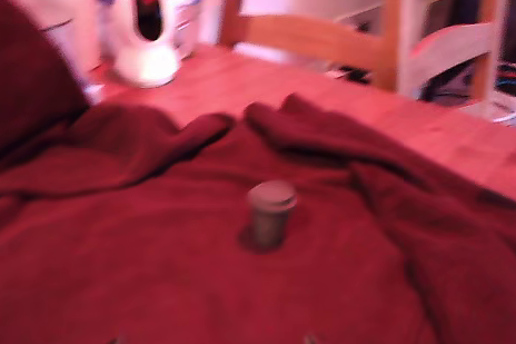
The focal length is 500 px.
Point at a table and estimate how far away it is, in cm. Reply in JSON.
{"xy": [112, 261], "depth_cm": 36.5}
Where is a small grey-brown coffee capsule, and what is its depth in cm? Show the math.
Position in the image: (269, 213)
Edges: (271, 180), (271, 248)
Size in pixels = 248 - 180 = 68 px
Actual size ≈ 5.2 cm
Depth = focal length × actual size / size in pixels = 500 × 5.2 / 68 = 38.2 cm
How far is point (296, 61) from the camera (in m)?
0.869
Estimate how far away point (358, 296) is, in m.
0.336
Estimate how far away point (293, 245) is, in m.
0.383
